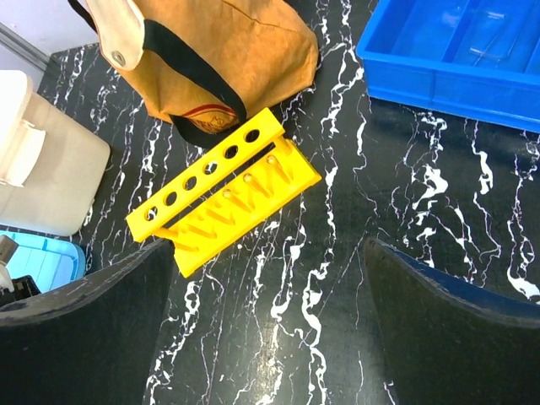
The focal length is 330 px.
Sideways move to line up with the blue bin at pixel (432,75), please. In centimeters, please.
17.7 right
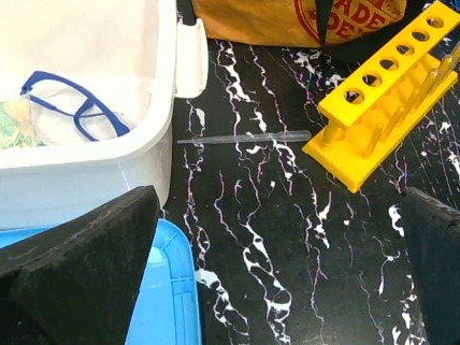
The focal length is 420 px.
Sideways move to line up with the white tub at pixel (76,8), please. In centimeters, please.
21.0 left
